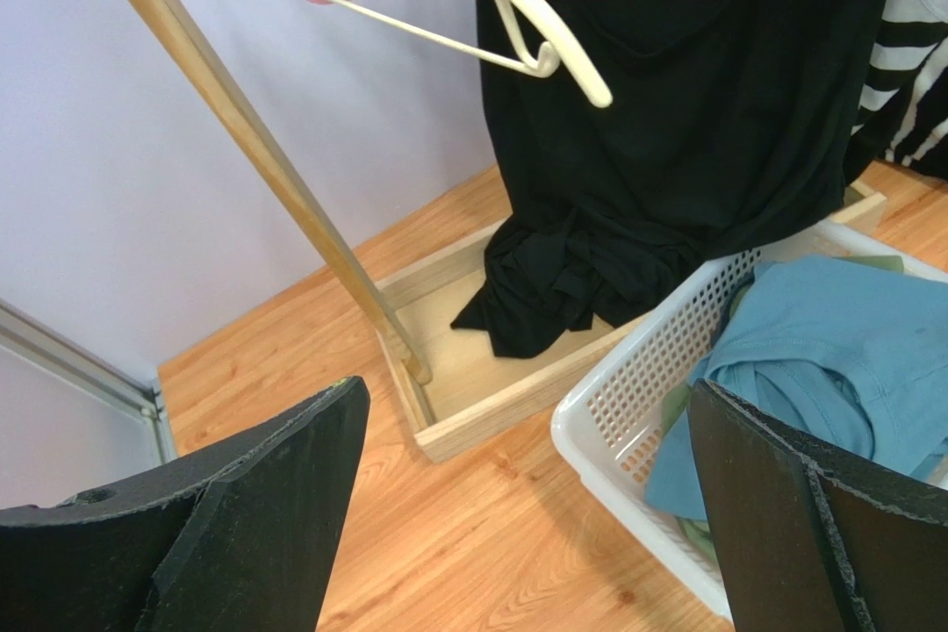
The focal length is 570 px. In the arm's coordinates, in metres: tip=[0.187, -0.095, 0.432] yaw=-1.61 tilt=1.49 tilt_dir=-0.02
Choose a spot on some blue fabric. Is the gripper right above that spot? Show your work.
Blue fabric: pixel (856, 348)
Spot straight below the gripper: (636, 624)
Offset right in the picture: about 0.194 m
Offset up in the picture: about 0.169 m
Picture right, in the arm's axes = (cos(yaw), sin(yaw)) = (cos(-1.61), sin(-1.61)) = (-0.039, -0.999)
Picture up, in the arm's axes = (-sin(yaw), cos(yaw)) = (0.999, -0.039)
Move = offset right * picture right + offset up * picture up = 0.194 * (-0.039, -0.999) + 0.169 * (0.999, -0.039) = (0.161, -0.200) m
Target = tip + move = (0.187, -0.095) + (0.161, -0.200) = (0.348, -0.295) m
Distance to move = sqrt(0.161^2 + (-0.200)^2) = 0.257 m
Lined up (within 0.02 m)? 0.257 >= 0.02, so no
